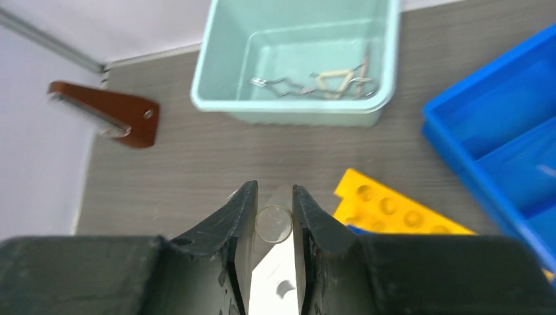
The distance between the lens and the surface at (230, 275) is 78 millimetres.
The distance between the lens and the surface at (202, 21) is 595 millimetres.
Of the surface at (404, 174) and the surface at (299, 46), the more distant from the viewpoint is the surface at (299, 46).
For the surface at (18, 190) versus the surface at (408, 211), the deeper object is the surface at (18, 190).
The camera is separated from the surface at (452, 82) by 441 millimetres.
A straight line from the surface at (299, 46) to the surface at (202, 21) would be 219 millimetres long.
